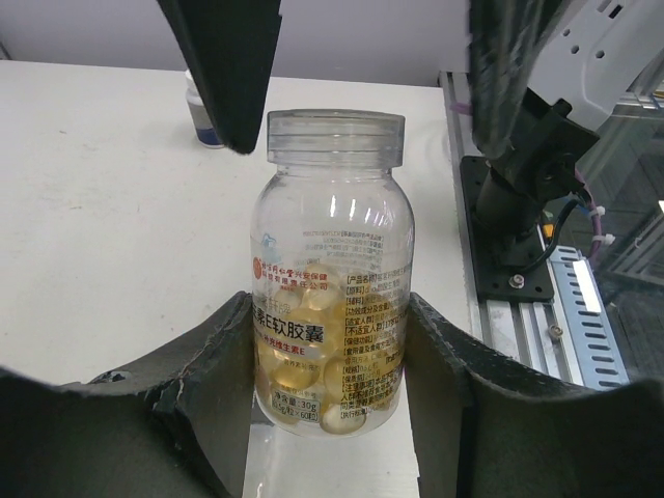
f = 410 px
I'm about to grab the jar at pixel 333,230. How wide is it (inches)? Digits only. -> 1.8
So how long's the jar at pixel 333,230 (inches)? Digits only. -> 3.6
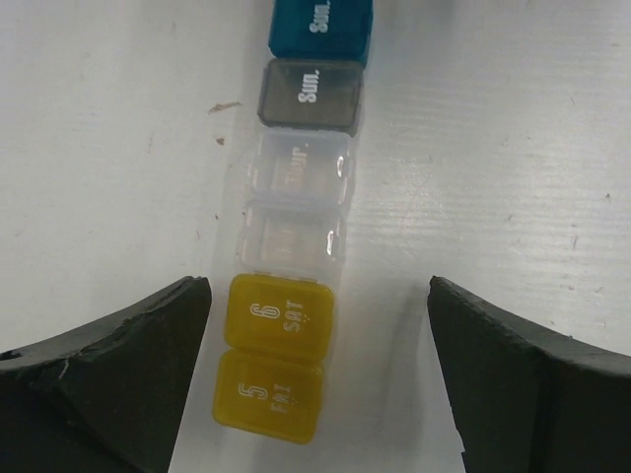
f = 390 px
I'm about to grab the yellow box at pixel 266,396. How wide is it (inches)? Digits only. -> 1.1
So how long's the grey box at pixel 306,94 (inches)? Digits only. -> 1.5
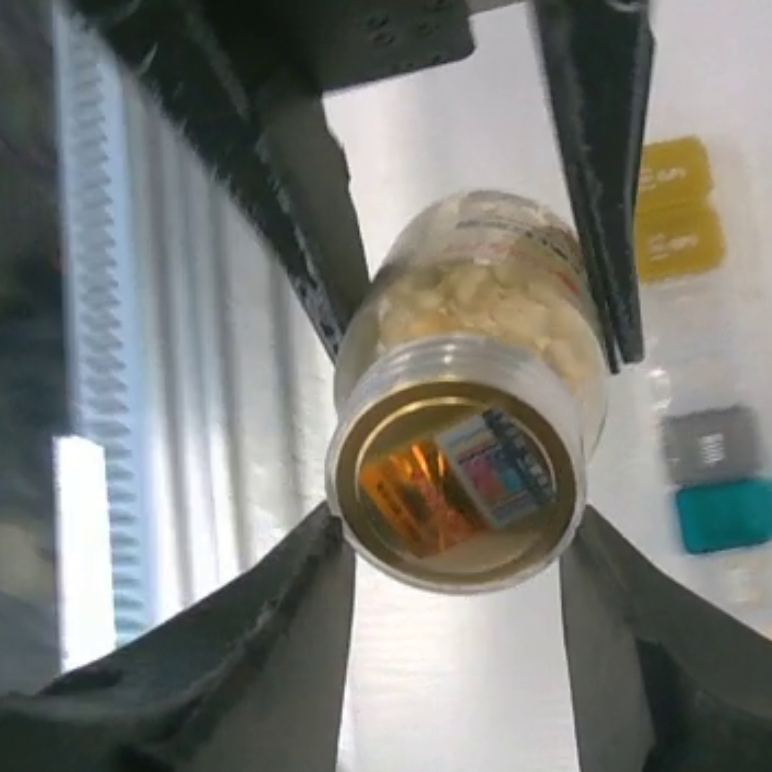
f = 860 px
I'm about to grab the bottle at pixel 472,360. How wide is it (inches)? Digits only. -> 1.9
